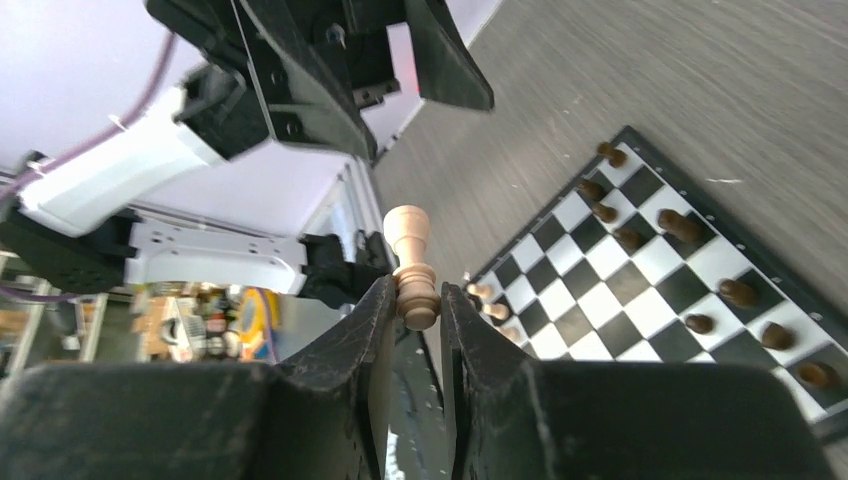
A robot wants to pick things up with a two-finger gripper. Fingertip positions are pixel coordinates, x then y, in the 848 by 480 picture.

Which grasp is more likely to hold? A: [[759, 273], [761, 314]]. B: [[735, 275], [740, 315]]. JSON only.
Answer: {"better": "B", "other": "slips"}

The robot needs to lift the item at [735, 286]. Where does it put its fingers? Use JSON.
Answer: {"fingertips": [[724, 316], [756, 273]]}

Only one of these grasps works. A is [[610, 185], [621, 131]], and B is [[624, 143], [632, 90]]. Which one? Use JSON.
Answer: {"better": "A", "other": "misses"}

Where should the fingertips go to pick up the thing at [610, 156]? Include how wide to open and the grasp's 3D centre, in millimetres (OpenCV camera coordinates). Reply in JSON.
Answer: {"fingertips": [[600, 162], [632, 154]], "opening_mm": 31, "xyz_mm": [178, -78, 407]}

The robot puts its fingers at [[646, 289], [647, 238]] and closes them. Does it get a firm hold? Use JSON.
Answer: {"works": false, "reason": "misses"}

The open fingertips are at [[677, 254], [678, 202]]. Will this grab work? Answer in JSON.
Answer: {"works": true}

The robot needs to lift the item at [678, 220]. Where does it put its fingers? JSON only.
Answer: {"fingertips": [[665, 246], [698, 209]]}

